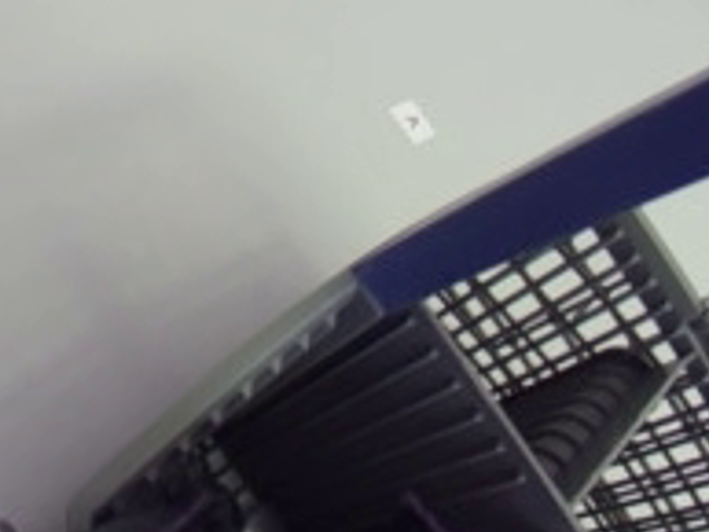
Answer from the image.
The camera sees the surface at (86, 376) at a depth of 23.2 cm.
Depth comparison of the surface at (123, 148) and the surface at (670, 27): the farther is the surface at (670, 27).
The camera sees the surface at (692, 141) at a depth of 9.3 cm.
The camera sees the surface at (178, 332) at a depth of 25.2 cm.
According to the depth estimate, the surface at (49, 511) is 21.1 cm from the camera.
